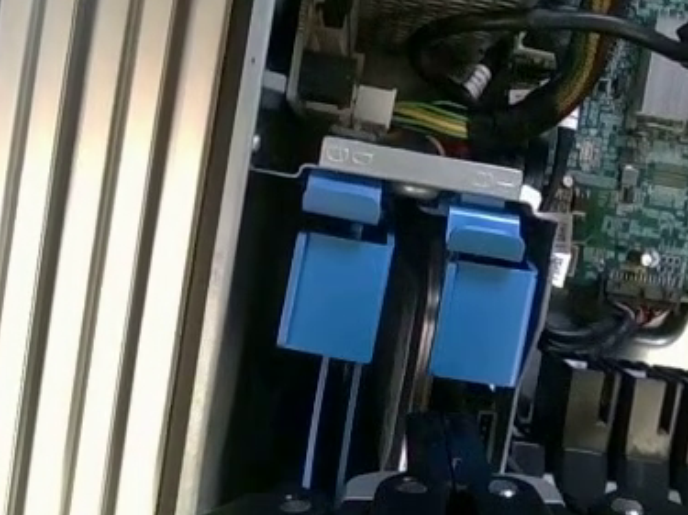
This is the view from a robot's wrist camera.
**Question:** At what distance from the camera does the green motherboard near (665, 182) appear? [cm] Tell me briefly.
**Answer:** Along the camera's viewing axis, the green motherboard near (665, 182) is 29.4 cm out.

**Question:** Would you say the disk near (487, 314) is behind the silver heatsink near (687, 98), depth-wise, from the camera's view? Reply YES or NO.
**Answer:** NO

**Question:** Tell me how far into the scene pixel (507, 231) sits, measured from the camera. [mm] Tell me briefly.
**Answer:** Measured from the camera, pixel (507, 231) is 153 mm away.

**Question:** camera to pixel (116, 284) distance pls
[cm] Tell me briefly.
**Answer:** The depth of pixel (116, 284) is 32.2 cm.

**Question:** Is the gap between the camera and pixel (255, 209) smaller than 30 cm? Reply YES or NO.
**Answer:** YES

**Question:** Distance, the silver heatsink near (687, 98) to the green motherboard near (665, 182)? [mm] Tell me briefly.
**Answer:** The silver heatsink near (687, 98) and the green motherboard near (665, 182) are 36 mm apart.

